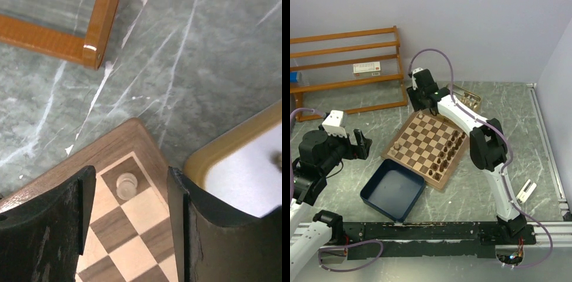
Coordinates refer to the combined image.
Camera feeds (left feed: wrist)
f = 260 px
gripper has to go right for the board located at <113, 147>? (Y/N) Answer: N
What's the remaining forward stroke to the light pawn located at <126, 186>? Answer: 2.1 cm
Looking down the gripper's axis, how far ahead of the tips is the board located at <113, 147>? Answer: 4.9 cm
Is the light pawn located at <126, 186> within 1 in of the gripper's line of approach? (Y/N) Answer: N
